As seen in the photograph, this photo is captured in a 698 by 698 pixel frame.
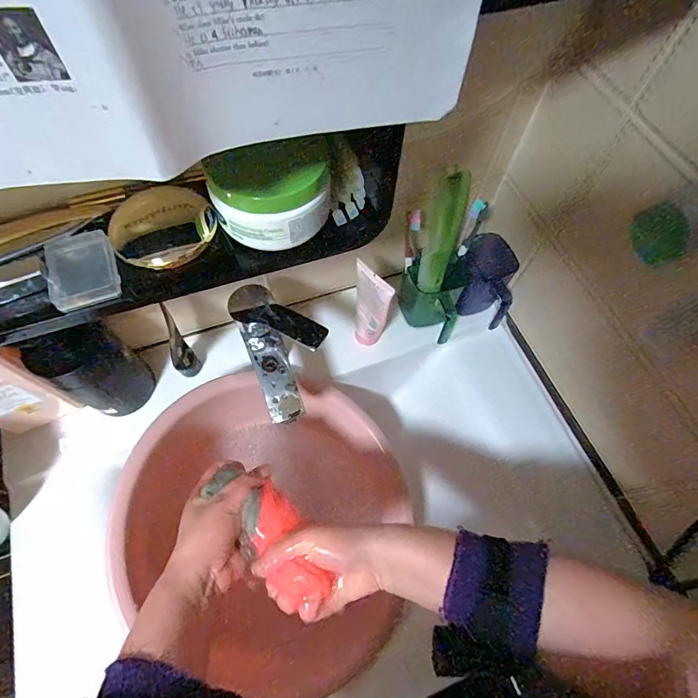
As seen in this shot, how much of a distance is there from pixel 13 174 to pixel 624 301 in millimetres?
486

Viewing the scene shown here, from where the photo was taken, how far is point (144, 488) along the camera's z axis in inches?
21.21

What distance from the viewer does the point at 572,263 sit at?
48.0 centimetres

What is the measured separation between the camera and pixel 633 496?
1.585 ft

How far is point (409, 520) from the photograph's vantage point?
1.816ft

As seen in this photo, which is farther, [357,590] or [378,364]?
[378,364]

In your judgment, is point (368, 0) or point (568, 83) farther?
point (568, 83)

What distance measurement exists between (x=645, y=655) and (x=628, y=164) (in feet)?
1.268

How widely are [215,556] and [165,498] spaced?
237 mm

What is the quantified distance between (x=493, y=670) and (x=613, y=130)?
47.2 cm

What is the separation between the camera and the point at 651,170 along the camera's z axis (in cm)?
35.3

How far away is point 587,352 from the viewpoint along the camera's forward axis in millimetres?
496

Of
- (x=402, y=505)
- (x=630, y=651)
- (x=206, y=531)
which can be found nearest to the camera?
(x=630, y=651)

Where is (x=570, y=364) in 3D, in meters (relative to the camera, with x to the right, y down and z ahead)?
(0.282, 0.020, 0.531)

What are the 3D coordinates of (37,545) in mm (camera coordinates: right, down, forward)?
(-373, 235, 499)

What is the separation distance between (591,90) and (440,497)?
1.745 ft

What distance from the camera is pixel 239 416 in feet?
1.973

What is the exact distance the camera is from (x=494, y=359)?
0.604m

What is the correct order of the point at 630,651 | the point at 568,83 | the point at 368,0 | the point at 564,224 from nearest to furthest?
the point at 368,0 < the point at 630,651 < the point at 568,83 < the point at 564,224

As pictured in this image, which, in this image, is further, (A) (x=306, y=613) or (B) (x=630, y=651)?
(A) (x=306, y=613)

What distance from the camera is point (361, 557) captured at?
362 mm

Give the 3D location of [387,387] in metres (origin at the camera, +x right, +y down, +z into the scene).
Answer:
(0.065, 0.065, 0.701)

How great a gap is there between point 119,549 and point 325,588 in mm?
192
